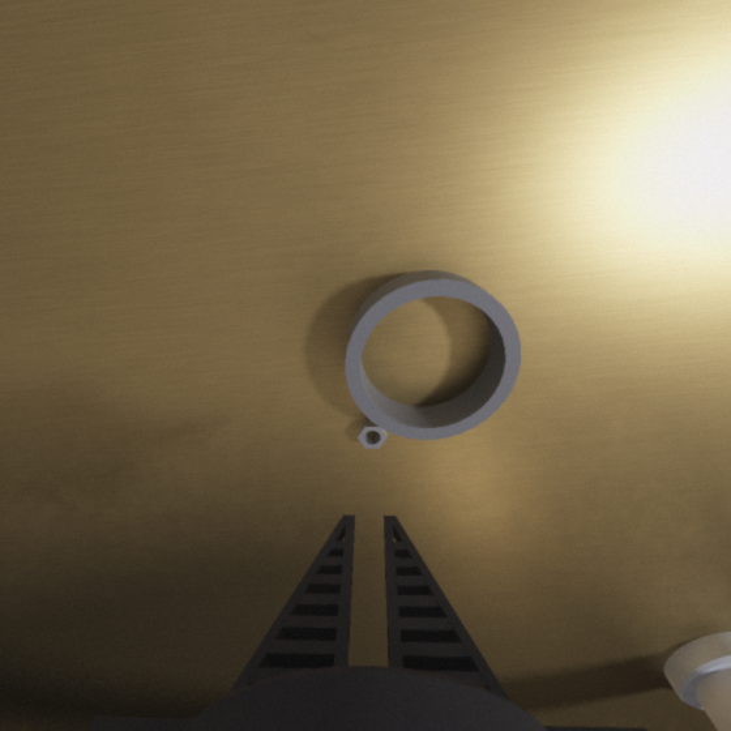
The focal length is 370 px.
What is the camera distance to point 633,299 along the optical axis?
20.5cm

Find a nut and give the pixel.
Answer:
(371, 439)

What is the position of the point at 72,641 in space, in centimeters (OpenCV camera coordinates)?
(-25.9, 24.4, 32.7)

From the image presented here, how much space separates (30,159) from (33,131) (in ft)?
0.042

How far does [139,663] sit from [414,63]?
1.648 feet

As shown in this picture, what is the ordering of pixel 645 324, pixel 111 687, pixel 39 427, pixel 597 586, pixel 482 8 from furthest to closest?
pixel 111 687 → pixel 597 586 → pixel 39 427 → pixel 645 324 → pixel 482 8

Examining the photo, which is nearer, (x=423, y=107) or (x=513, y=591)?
(x=423, y=107)

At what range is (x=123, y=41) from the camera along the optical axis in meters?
0.156

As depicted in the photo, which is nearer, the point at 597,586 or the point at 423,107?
the point at 423,107

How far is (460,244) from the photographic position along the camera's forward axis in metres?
0.192

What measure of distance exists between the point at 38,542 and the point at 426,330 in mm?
324

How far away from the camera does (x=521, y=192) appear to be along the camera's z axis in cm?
18.2

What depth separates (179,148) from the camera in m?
0.172

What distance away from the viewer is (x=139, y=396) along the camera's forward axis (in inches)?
8.90

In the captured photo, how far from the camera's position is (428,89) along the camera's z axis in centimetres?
16.4

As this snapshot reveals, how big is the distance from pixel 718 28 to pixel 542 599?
374 mm

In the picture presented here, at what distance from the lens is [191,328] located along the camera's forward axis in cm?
20.9

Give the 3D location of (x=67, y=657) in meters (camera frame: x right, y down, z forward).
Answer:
(-0.272, 0.266, 0.337)
